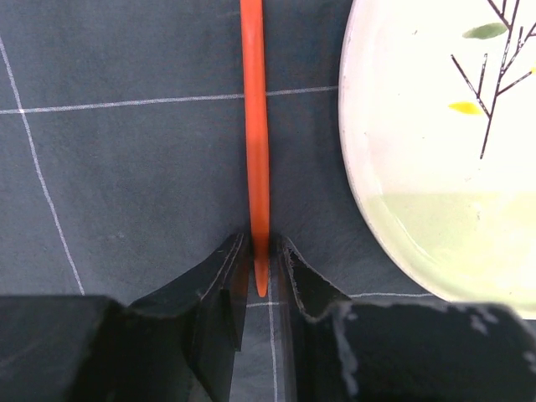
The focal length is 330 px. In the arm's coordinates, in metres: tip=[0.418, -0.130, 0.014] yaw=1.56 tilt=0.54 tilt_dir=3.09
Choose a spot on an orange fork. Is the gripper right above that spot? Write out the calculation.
Orange fork: at (257, 154)
Where the gripper would land: (261, 239)
Error right in the image: about 0.000 m
Error up in the image: about 0.041 m
Image right, in the arm's axes = (cos(yaw), sin(yaw)) = (cos(1.56), sin(1.56)) = (0.011, 1.000)
Image up, in the arm's axes = (-sin(yaw), cos(yaw)) = (-1.000, 0.011)
Move = error right * image right + error up * image up = 0.000 * (0.011, 1.000) + 0.041 * (-1.000, 0.011) = (-0.041, 0.000) m
Goal = tip + move = (0.418, -0.130) + (-0.041, 0.000) = (0.377, -0.130) m
Distance to move = sqrt((-0.041)^2 + 0.000^2) = 0.041 m
Lined up (within 0.02 m)? 0.041 >= 0.02, so no
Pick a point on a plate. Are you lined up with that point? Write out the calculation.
Plate: at (438, 79)
Where the gripper would land: (261, 239)
Error right in the image: about 0.066 m
Error up in the image: about 0.069 m
Image right, in the arm's axes = (cos(yaw), sin(yaw)) = (cos(1.56), sin(1.56)) = (0.011, 1.000)
Image up, in the arm's axes = (-sin(yaw), cos(yaw)) = (-1.000, 0.011)
Move = error right * image right + error up * image up = 0.066 * (0.011, 1.000) + 0.069 * (-1.000, 0.011) = (-0.068, 0.067) m
Goal = tip + move = (0.418, -0.130) + (-0.068, 0.067) = (0.350, -0.063) m
Distance to move = sqrt((-0.068)^2 + 0.067^2) = 0.095 m
Lined up (within 0.02 m)? 0.095 >= 0.02, so no
